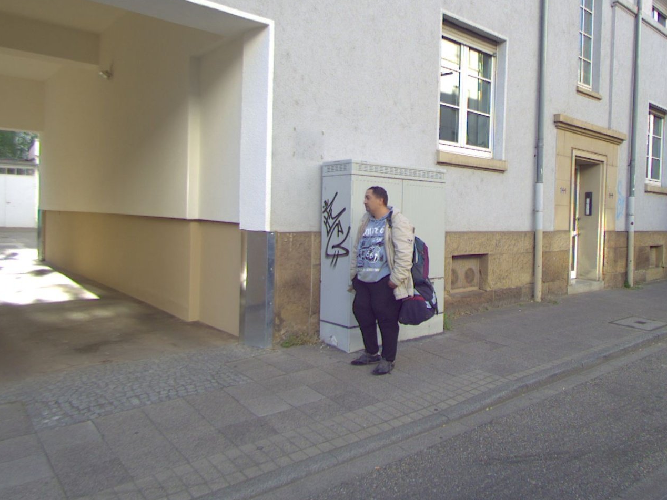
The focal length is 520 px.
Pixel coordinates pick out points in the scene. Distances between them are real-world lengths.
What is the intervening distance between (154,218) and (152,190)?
0.38 m

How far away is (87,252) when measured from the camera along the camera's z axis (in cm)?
1047

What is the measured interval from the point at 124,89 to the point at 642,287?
966 centimetres

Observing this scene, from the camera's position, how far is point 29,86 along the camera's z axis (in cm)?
1301

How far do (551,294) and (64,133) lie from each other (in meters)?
10.1

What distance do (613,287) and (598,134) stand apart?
2.81 metres

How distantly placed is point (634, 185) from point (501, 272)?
4702 mm

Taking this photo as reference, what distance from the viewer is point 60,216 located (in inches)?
482

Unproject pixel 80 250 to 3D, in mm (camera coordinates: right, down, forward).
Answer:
(-4870, -21, 10858)

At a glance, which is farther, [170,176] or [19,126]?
[19,126]

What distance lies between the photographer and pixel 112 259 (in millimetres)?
9203

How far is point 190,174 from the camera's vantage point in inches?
253

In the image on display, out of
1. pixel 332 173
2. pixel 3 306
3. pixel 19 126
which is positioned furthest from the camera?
pixel 19 126

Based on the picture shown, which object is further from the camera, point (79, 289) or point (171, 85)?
point (79, 289)

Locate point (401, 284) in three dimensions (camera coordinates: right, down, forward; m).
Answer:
(0.58, 0.28, 4.43)

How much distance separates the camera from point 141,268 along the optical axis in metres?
8.03

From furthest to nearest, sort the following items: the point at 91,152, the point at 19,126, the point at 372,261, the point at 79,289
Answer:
the point at 19,126
the point at 91,152
the point at 79,289
the point at 372,261

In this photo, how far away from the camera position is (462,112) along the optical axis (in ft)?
23.3

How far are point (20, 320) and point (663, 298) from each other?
931cm

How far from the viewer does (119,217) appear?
882 centimetres

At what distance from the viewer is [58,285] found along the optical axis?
9133 mm

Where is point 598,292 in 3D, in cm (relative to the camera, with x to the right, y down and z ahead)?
(474, 74, 893)
